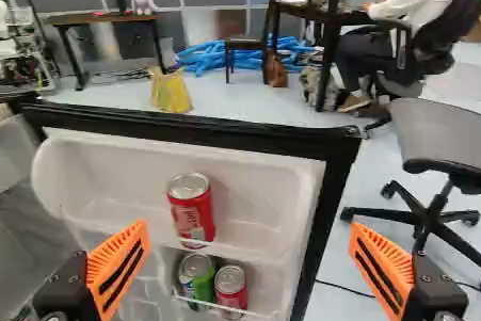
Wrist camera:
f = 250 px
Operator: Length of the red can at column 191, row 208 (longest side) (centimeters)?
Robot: 9.5 cm
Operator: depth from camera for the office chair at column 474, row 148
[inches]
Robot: 29.7 in
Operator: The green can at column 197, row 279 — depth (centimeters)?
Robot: 44.0 cm
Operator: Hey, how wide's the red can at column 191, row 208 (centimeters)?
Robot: 5.5 cm
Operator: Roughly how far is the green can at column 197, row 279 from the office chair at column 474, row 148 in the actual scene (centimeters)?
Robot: 86.9 cm
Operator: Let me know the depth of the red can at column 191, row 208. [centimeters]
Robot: 33.1 cm
